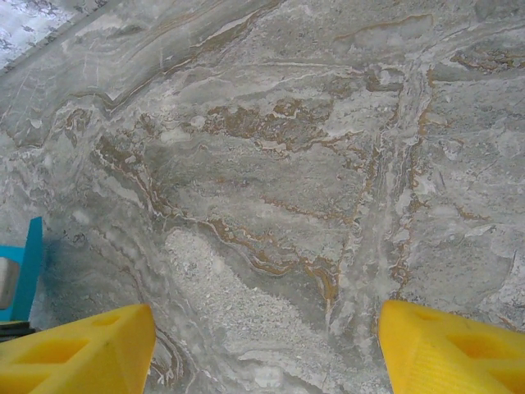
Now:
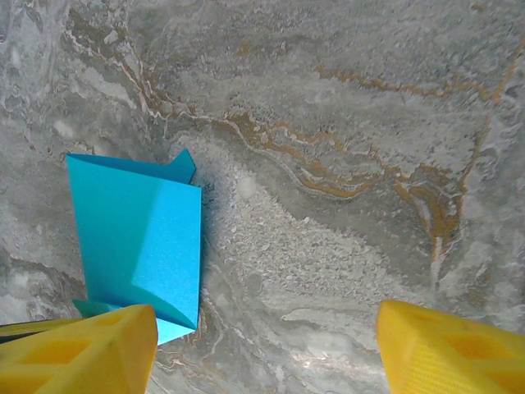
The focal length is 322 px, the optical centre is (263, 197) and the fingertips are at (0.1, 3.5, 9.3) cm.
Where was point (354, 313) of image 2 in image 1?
[284, 350]
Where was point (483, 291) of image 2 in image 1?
[352, 331]
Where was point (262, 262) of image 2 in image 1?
[226, 318]
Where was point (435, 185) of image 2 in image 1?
[325, 268]
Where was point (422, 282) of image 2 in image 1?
[321, 327]
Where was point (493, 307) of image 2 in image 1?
[357, 340]
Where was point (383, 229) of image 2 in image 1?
[299, 294]
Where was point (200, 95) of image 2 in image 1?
[191, 205]
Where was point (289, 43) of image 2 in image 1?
[248, 181]
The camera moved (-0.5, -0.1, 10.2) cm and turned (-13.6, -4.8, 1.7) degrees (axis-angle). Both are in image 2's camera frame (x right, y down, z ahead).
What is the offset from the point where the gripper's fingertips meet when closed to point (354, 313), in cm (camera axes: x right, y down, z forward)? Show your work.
In image 1: (284, 350)
Lens distortion: small
Without the rotation = (284, 350) rotated by (13.6, 4.8, -1.7) degrees = (312, 264)
Shift in y = 264 - 313 = -49 px
Pixels from centre = 264 - 197 = 67 px
Depth = (focal length * move down - pixels from centre * move ahead) / shift = (322 * (-0.1) - 67 * 10.2) / (-49) = (-32.2 - 683.4) / (-49) = -715.6 / (-49) = 14.6 cm
Right of the camera = (x - centre x) * depth / focal length = (354 - 263) * 14.6 / 322 = 4.1 cm
Down from the camera = (y - centre y) * depth / focal length = (313 - 197) * 14.6 / 322 = 5.3 cm
From the fingertips = (right, down, depth) - fingertips = (4.1, 5.3, 14.6) - (0.1, 3.5, 9.3) = (4.0, 1.8, 5.3) cm
Is that point where the fingertips would close? no
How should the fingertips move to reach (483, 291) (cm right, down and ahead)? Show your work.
In image 1: (352, 331)
Lens distortion: small
Without the rotation = (352, 331) rotated by (13.6, 4.8, -1.7) degrees = (378, 247)
Shift in x = 378 - 483 = -105 px
Pixels from centre = 378 - 263 = 115 px
Depth = (focal length * move right - pixels from centre * move ahead) / shift = (322 * (-0.5) - 115 * 10.2) / (-105) = (-161 - 1173) / (-105) = -1334 / (-105) = 12.7 cm
Right of the camera: about 8.8 cm
Down from the camera: about 3.8 cm
From the fingertips = (right, down, depth) - fingertips = (8.8, 3.8, 12.7) - (0.1, 3.5, 9.3) = (8.7, 0.3, 3.4) cm
Is that point where the fingertips would close? no
